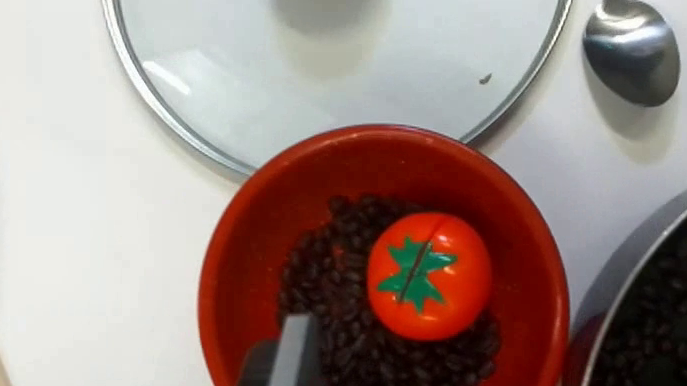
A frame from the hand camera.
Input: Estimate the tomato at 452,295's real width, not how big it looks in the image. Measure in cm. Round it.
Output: Around 6 cm, I'd say.
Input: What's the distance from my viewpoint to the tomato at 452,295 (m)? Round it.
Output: Roughly 0.32 m.
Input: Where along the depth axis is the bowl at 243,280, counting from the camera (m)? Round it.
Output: It's roughly 0.35 m from the lens.
